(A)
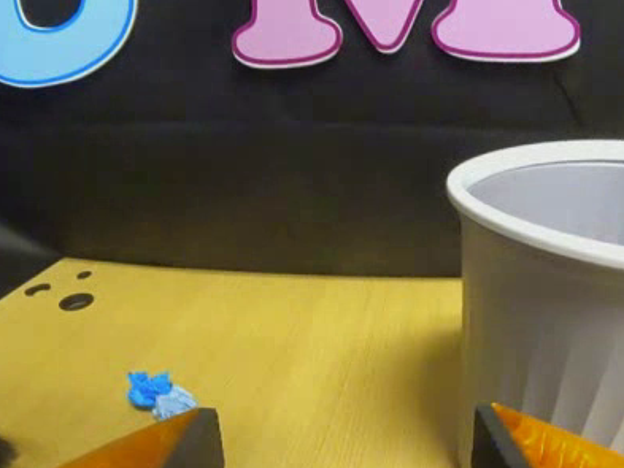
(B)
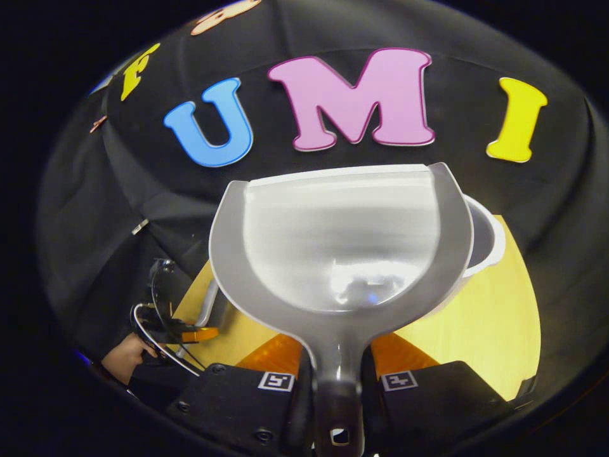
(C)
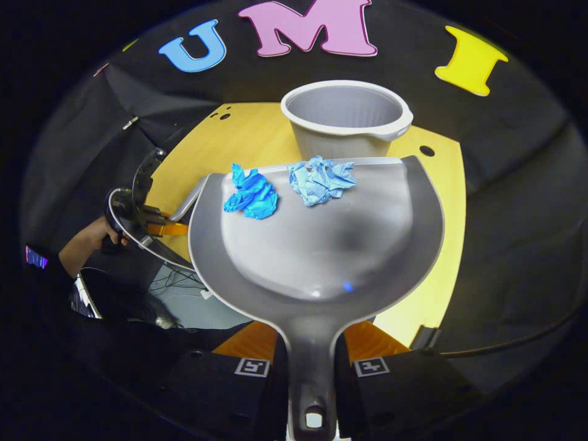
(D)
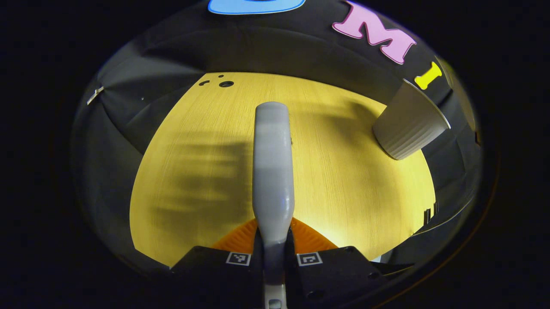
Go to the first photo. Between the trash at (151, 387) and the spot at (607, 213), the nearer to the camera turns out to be the spot at (607, 213).
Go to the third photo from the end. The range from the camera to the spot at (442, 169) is 13.2 cm.
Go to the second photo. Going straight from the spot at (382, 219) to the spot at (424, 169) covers 6.5 cm.
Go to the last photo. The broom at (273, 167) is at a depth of 10.3 cm.
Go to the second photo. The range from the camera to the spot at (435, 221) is 13.0 cm.
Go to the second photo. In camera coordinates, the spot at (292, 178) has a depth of 17.1 cm.
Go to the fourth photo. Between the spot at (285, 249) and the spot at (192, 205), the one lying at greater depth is the spot at (192, 205).
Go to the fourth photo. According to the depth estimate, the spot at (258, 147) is 10.8 cm from the camera.
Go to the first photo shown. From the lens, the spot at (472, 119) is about 48.4 cm away.
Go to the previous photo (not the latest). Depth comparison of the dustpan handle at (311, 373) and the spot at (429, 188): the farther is the spot at (429, 188).
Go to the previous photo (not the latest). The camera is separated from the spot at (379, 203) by 14.6 cm.
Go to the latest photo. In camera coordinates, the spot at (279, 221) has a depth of 9.2 cm.
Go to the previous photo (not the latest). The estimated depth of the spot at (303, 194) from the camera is 15.9 cm.
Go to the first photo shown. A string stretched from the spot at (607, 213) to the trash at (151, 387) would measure 42.3 cm.
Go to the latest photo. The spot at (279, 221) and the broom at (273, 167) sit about 4.7 cm from each other.
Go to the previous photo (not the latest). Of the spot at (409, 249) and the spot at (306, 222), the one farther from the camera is the spot at (306, 222).
